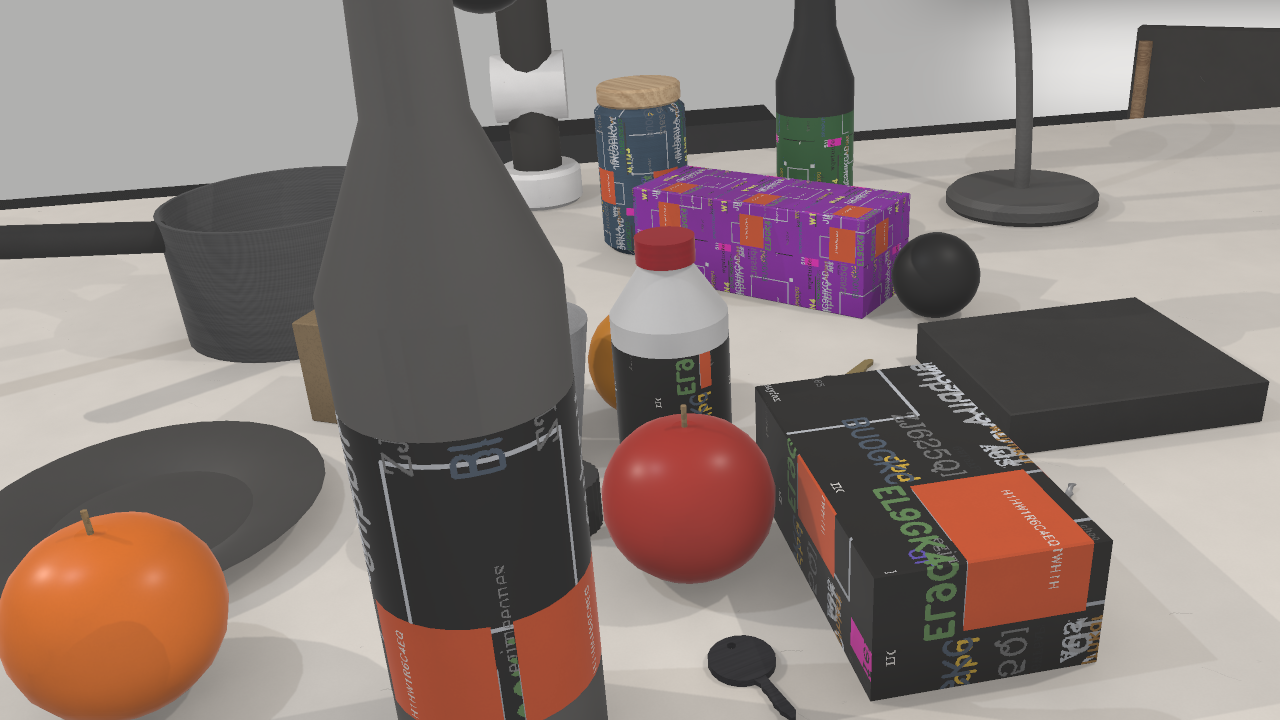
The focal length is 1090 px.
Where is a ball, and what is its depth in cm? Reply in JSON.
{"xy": [936, 275], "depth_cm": 71.5}
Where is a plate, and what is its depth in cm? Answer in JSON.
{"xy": [173, 480], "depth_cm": 60.3}
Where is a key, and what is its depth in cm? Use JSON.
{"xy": [748, 668], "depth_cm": 43.5}
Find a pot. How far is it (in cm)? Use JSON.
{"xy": [221, 270], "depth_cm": 72.7}
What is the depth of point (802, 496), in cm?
47.7
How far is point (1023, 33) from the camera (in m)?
0.90
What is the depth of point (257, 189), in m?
0.86
